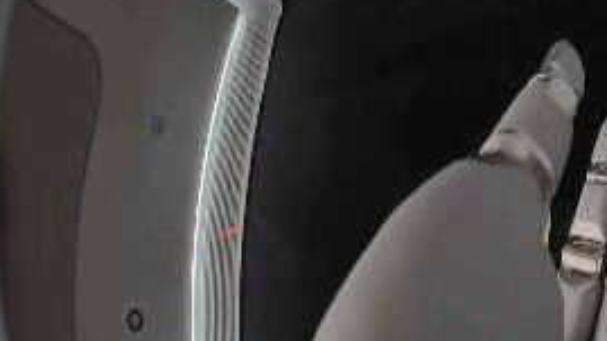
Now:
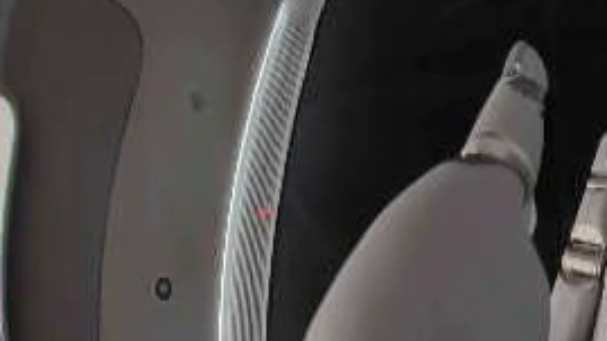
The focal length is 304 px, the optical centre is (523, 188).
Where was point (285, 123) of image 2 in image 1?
[247, 136]
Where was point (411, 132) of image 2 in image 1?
[370, 137]
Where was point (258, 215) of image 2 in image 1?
[224, 234]
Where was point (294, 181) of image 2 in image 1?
[258, 195]
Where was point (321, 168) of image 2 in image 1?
[284, 181]
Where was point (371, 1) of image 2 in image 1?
[328, 6]
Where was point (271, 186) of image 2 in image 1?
[235, 202]
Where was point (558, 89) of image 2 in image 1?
hidden
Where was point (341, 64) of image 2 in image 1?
[301, 73]
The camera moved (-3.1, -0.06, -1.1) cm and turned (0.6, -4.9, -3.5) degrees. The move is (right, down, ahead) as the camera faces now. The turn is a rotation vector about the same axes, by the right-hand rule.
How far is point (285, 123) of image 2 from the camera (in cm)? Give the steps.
Match in image 1: (247, 136)
Lens distortion: too large to triangulate
Estimated depth ≈ 119.9 cm
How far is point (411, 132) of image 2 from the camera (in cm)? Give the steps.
Match in image 1: (370, 137)
Lens distortion: too large to triangulate
Estimated depth ≈ 83.3 cm
